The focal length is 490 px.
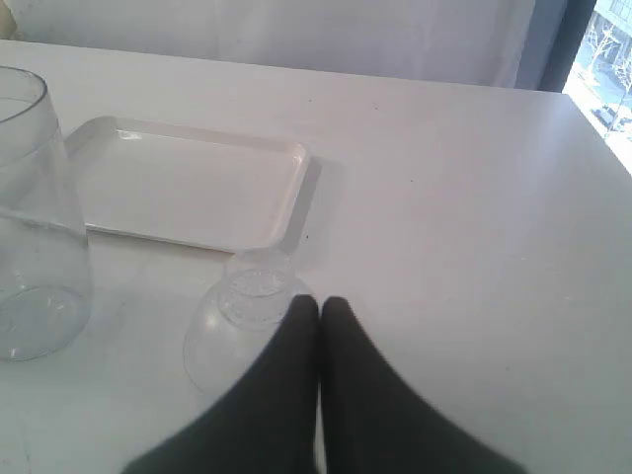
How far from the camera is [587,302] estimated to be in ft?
1.202

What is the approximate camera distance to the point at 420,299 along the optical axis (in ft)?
1.176

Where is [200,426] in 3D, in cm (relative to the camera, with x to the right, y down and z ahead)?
(-1.5, 2.8, 6.6)

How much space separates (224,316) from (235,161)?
254 millimetres

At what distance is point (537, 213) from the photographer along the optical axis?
456 millimetres

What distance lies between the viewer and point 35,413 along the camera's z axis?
274 millimetres

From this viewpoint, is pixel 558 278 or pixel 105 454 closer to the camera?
pixel 105 454

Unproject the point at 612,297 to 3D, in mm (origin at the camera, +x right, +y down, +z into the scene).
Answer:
(225, 61, 372)

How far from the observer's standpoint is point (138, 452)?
26.0cm

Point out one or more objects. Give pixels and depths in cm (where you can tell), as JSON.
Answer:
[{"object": "tray", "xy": [189, 182], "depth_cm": 46.3}, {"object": "clear domed lid", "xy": [242, 316]}, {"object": "measuring cup", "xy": [30, 227], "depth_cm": 26.2}]

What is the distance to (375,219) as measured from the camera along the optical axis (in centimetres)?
43.3

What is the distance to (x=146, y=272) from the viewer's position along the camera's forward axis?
1.203 feet

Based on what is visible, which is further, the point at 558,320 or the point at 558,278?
the point at 558,278

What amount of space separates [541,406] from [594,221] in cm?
22.6

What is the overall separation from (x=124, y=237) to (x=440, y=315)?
0.255 m

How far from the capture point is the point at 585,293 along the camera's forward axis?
37.4cm

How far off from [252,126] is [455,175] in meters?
0.235

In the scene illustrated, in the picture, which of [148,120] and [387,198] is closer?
[387,198]
